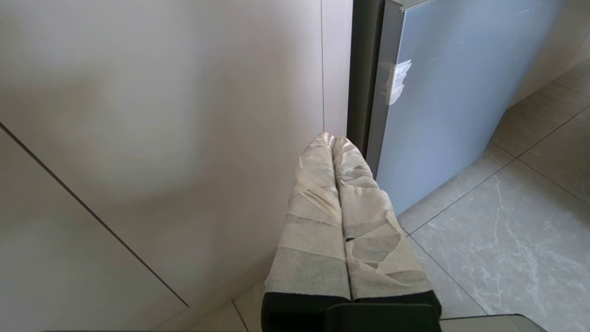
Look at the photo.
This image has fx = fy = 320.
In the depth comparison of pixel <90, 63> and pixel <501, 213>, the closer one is pixel <90, 63>.
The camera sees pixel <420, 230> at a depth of 112 cm.
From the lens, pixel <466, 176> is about 124 cm away.
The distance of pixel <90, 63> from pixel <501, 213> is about 125 cm.
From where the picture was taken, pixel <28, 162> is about 42 cm away.
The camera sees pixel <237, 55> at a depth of 49 cm.
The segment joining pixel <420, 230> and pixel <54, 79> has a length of 107 cm.
